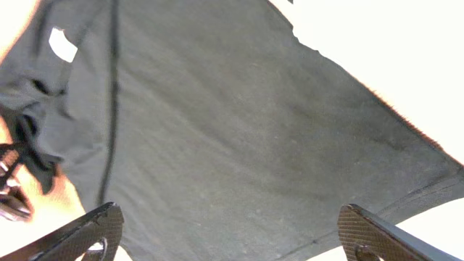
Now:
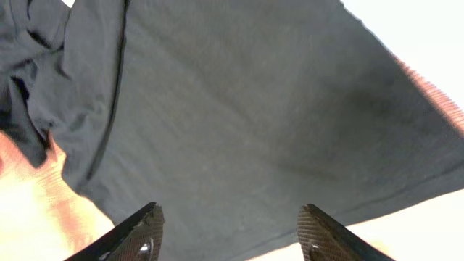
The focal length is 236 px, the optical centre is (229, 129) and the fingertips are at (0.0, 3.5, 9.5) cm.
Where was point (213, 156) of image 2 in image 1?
[208, 184]
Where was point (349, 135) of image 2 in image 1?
[328, 156]
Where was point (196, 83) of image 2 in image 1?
[182, 118]
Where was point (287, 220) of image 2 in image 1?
[286, 241]
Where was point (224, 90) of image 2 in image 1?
[208, 123]
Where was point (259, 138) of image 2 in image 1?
[246, 164]
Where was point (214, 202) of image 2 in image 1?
[215, 227]
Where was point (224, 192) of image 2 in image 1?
[223, 217]
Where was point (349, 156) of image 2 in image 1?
[333, 176]
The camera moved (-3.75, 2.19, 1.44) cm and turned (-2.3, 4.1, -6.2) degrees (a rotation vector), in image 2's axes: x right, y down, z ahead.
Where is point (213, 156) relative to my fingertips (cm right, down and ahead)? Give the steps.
Match in image 1: (208, 184)
Lens distortion: small
With the camera's turn undone = (208, 184) rotated by (2.3, -4.1, 6.2) degrees = (186, 171)
Parallax in x = 186 − 213 = -27 px
Pixels from centre = 186 − 229 = -43 px
Depth = (focal length × move right − pixels from centre × move ahead) / parallax = (236 × (-3.75) − (-43) × 1.44) / (-27) = (-885 − (-61.92)) / (-27) = -823.08 / (-27) = 30.5 cm
Right of the camera = (x − centre x) × depth / focal length = (213 − 229) × 30.5 / 236 = -2.1 cm
Down from the camera = (y − centre y) × depth / focal length = (156 − 129) × 30.5 / 236 = 3.5 cm
Offset = (right, down, depth) − fingertips = (-2.1, 3.5, 30.5) − (0.0, 3.5, 9.5) = (-2.1, 0.0, 21.0) cm
Would the fingertips close on that exact spot? no
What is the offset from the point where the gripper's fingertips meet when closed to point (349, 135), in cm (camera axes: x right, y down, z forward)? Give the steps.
Match in image 1: (328, 156)
Lens distortion: small
With the camera's turn undone = (328, 156) rotated by (2.3, -4.1, 6.2) degrees = (305, 155)
Parallax in x = 305 − 349 = -44 px
Pixels from centre = 305 − 229 = 76 px
Depth = (focal length × move right − pixels from centre × move ahead) / parallax = (236 × (-3.75) − 76 × 1.44) / (-44) = (-885 − 109.44) / (-44) = -994.44 / (-44) = 22.6 cm
Right of the camera = (x − centre x) × depth / focal length = (349 − 229) × 22.6 / 236 = 11.5 cm
Down from the camera = (y − centre y) × depth / focal length = (135 − 129) × 22.6 / 236 = 0.6 cm
Offset = (right, down, depth) − fingertips = (11.5, 0.6, 22.6) − (0.0, 3.5, 9.5) = (11.5, -2.9, 13.1) cm
Would the fingertips close on that exact spot? no
